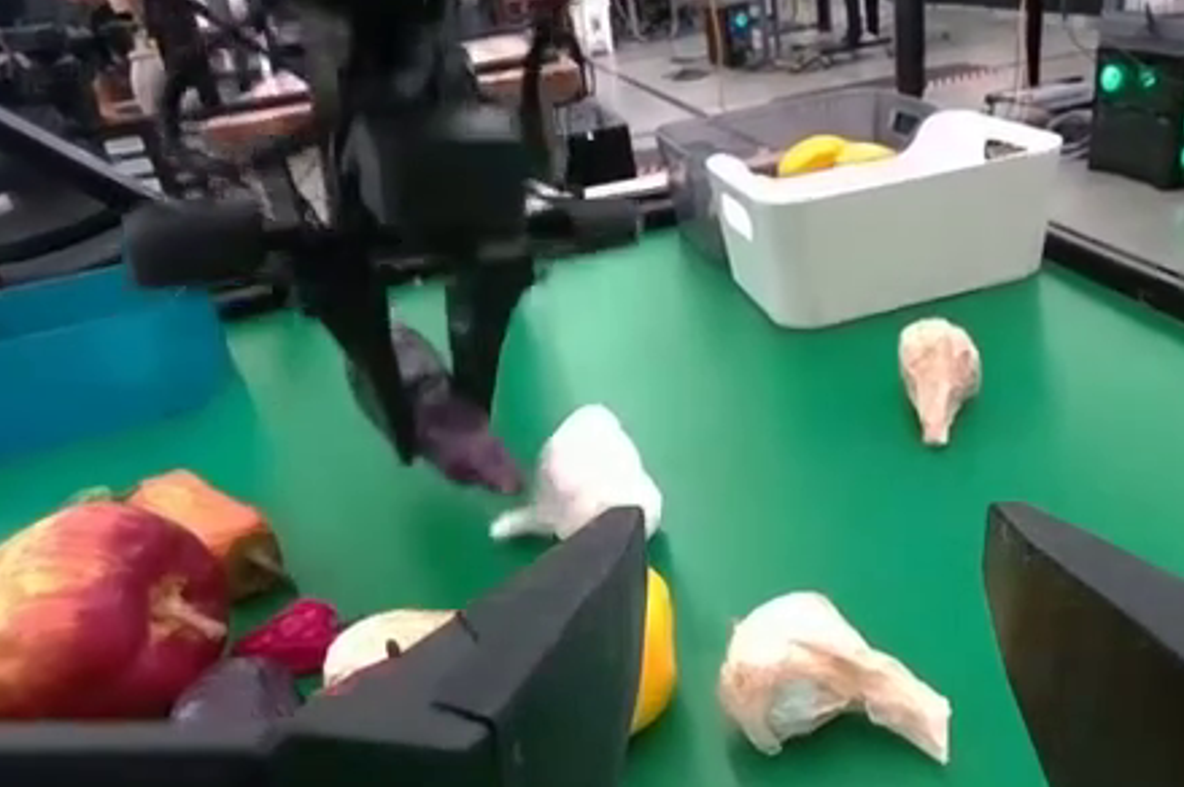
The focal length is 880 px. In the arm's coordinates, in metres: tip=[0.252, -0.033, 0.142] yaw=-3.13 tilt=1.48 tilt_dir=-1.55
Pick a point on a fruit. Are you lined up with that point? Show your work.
Fruit: pixel (68, 632)
Going straight down, the gripper lands: below the image
Error right in the image ~ -0.220 m
Error up in the image ~ 0.115 m
Image right, in the arm's axes = (cos(yaw), sin(yaw)) = (cos(-3.13), sin(-3.13)) = (-1.000, -0.012)
Image up, in the arm's axes = (-sin(yaw), cos(yaw)) = (0.012, -1.000)
Move = error right * image right + error up * image up = -0.220 * (-1.000, -0.012) + 0.115 * (0.012, -1.000) = (0.221, -0.112) m
New position = tip + move = (0.252, -0.033) + (0.221, -0.112) = (0.473, -0.145) m
Length of the move = sqrt(0.221**2 + (-0.112)**2) = 0.248 m
Lined up (within 0.02 m)? 0.248 >= 0.02, so no
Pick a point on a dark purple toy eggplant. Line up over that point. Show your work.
Dark purple toy eggplant: pixel (244, 691)
Going straight down, the gripper lands: below the image
Error right in the image ~ -0.167 m
Error up in the image ~ 0.104 m
Image right, in the arm's axes = (cos(yaw), sin(yaw)) = (cos(-3.13), sin(-3.13)) = (-1.000, -0.012)
Image up, in the arm's axes = (-sin(yaw), cos(yaw)) = (0.012, -1.000)
Move = error right * image right + error up * image up = -0.167 * (-1.000, -0.012) + 0.104 * (0.012, -1.000) = (0.168, -0.102) m
New position = tip + move = (0.252, -0.033) + (0.168, -0.102) = (0.420, -0.135) m
Length of the move = sqrt(0.168**2 + (-0.102)**2) = 0.197 m
Lined up to begin with (within 0.02 m)? 0.197 >= 0.02, so no
